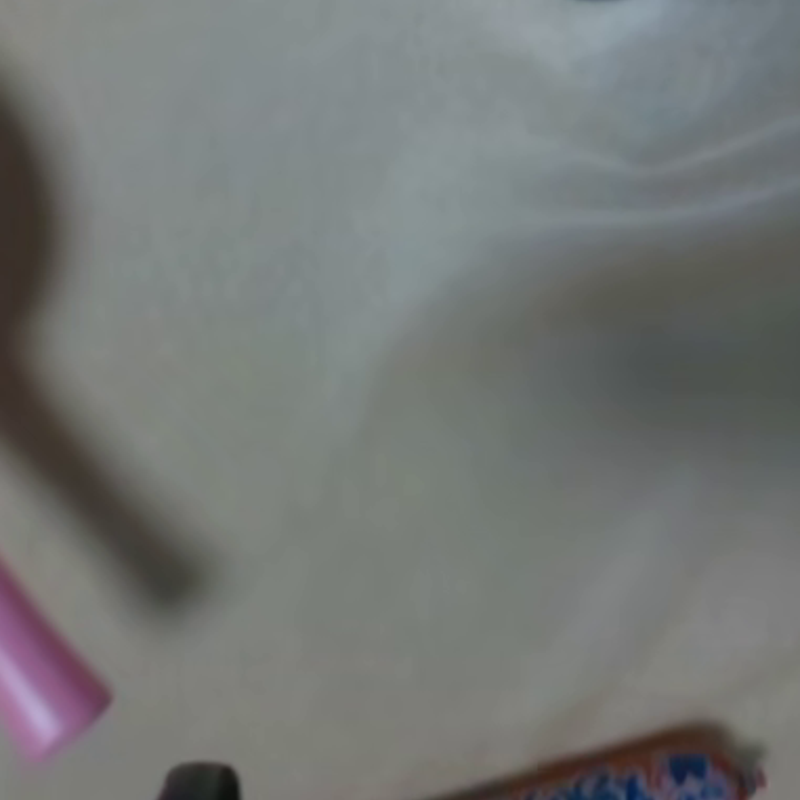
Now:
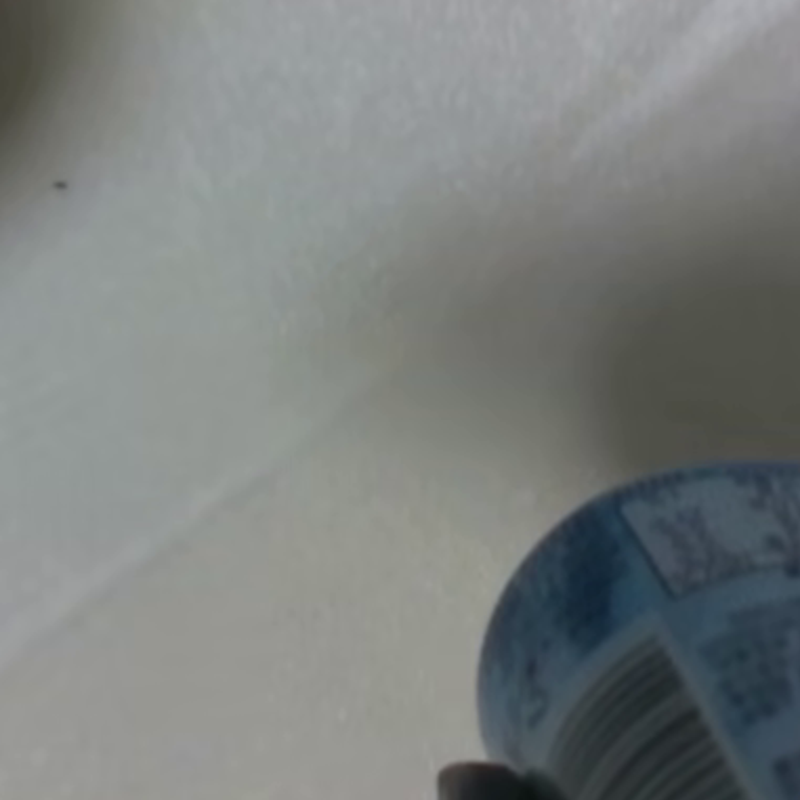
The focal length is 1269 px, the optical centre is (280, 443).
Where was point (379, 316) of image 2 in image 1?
out of view
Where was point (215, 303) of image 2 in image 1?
out of view
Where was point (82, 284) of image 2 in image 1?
out of view
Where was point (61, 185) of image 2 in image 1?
out of view
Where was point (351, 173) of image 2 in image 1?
out of view
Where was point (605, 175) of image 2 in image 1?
out of view
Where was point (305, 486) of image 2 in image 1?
out of view
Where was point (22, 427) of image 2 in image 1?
out of view
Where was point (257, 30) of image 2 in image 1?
out of view
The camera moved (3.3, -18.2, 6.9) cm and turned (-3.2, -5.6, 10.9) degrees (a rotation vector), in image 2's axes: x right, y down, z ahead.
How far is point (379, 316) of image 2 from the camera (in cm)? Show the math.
Same point in image 1: out of view, so can't triangulate
Depth by eye ≈ 19.1 cm
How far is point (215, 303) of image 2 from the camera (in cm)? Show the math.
Same point in image 1: out of view, so can't triangulate
Depth by eye ≈ 19.0 cm
